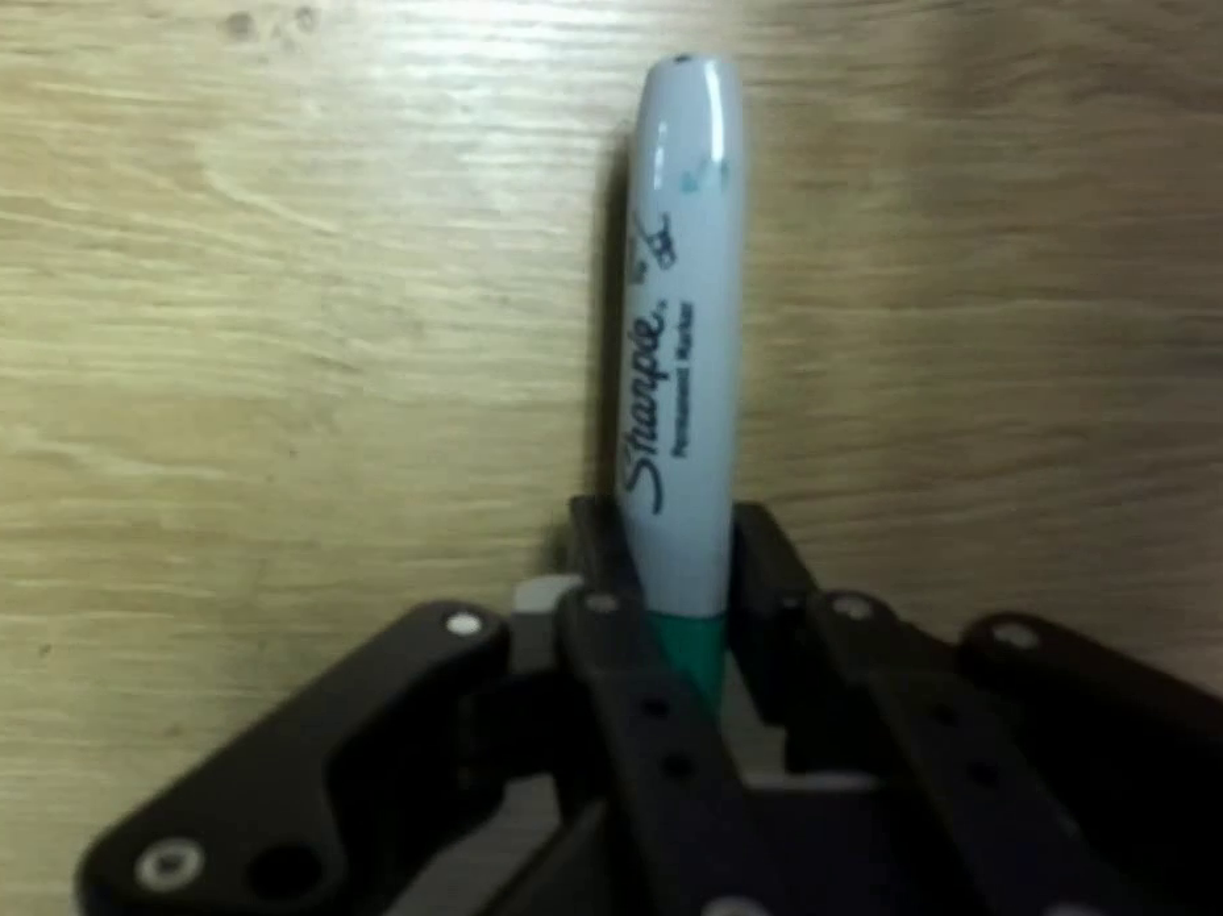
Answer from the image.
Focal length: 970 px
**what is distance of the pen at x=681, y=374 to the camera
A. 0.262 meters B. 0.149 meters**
B

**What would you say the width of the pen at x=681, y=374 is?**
0.018 meters

